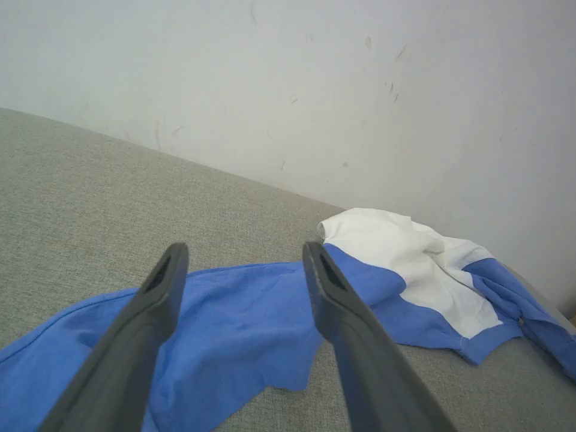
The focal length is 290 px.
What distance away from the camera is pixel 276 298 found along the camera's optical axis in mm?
249

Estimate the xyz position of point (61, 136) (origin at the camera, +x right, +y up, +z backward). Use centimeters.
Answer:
(-31.1, 11.1, -37.4)

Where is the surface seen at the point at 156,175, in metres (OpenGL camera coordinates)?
(-0.174, 0.054, -0.375)

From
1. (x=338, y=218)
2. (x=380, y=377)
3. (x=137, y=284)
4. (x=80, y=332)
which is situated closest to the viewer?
(x=380, y=377)

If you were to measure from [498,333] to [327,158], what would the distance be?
0.420 m

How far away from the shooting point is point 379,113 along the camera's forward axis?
0.599 metres

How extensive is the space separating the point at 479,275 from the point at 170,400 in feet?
1.442

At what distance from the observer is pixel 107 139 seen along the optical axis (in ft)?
1.386

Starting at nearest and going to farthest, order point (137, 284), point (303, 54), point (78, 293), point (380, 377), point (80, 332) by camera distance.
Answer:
point (380, 377)
point (80, 332)
point (78, 293)
point (137, 284)
point (303, 54)

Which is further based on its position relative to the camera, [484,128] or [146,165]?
[484,128]

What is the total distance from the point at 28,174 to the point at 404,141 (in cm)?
62.9

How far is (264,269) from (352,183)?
17.45 inches

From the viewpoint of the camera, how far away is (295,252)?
337 mm

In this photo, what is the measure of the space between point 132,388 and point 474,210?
0.833 meters

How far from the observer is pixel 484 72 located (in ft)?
1.890

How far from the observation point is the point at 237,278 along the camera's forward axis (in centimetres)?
25.6

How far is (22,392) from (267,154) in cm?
54.6

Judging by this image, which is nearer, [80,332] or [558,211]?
[80,332]

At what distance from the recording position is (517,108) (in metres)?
0.617

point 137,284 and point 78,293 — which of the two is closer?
point 78,293

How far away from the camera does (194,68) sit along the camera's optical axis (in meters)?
0.524

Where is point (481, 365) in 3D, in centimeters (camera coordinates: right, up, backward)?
(19.9, -15.4, -30.8)

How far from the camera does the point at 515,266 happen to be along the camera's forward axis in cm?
85.2
